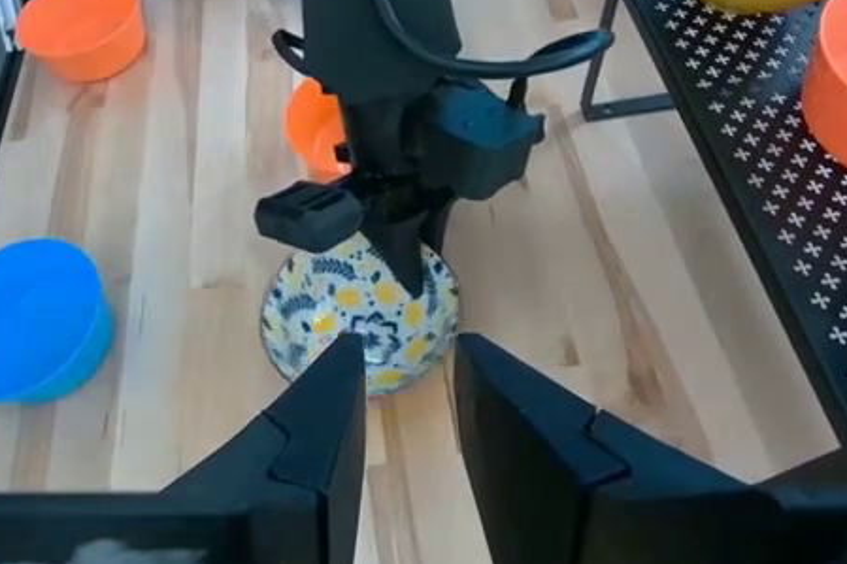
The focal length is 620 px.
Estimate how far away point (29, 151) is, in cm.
54.4
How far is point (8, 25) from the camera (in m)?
0.616
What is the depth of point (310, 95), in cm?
48.3
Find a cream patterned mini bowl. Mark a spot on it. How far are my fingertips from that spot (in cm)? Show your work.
Where the fingertips would meet: at (424, 368), depth ≈ 10.9 cm
Cream patterned mini bowl: at (336, 293), depth ≈ 40.2 cm
Forward = object depth − fingertip depth = 40.2 − 10.9 = 29.3 cm
Right of the fingertips ≈ -2.9 cm
Down from the fingertips ≈ 0.1 cm
Straight-line distance = √(forward² + right² + down²) = √(29.3² + (-2.9)² + 0.1²) = 29.4 cm
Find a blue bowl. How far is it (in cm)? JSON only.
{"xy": [21, 323], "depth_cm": 45.1}
